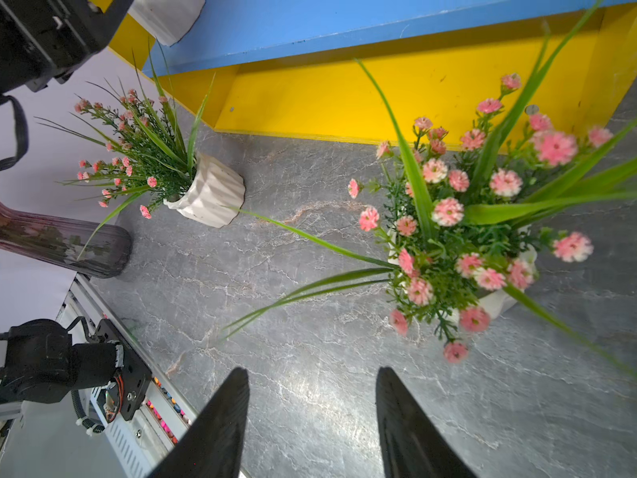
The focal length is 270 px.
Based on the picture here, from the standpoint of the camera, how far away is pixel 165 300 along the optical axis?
43.5 cm

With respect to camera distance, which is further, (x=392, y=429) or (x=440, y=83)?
(x=440, y=83)

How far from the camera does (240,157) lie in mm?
438

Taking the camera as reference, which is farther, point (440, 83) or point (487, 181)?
point (440, 83)

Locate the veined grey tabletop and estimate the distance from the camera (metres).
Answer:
[181, 265], 0.439 metres

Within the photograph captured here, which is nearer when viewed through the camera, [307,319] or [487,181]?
[487,181]

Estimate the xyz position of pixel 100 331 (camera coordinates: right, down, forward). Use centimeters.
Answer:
(-40.9, 16.1, 48.9)

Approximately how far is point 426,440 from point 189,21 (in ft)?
1.39

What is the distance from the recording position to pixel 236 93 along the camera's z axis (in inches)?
18.45

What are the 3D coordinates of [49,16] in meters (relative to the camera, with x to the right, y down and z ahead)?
(-0.173, -0.133, 0.162)

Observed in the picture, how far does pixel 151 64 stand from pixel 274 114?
0.572ft

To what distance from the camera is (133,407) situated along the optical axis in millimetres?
392

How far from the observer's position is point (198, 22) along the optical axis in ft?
1.03

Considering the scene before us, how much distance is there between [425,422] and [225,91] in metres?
0.54

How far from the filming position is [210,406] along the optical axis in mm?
75

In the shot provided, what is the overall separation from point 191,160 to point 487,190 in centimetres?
31.9

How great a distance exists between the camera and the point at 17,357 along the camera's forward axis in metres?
0.32

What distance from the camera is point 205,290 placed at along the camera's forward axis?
0.40 metres
